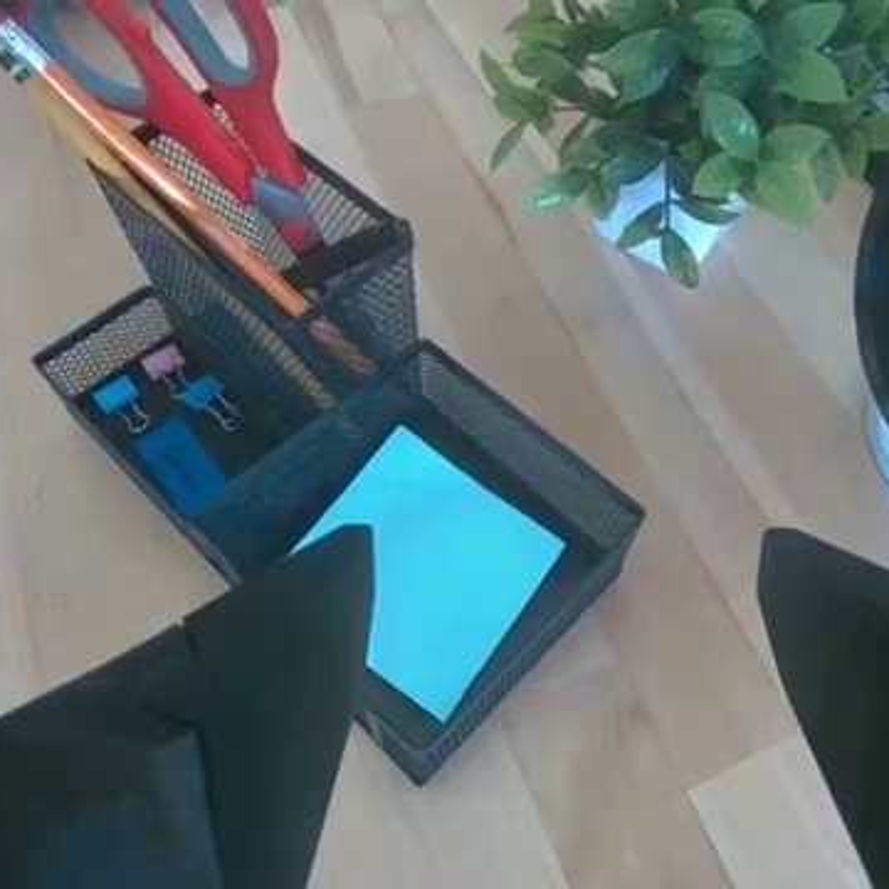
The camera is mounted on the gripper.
- If someone wants the gripper to back off from the red-handled scissors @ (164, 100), which way, right or left, should they move it in the camera's view? Return JSON.
- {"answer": "right"}
- Relative to the red-handled scissors, does the gripper go away from or toward it when sliding slightly right in the camera's view? Return JSON.
- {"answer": "away from"}
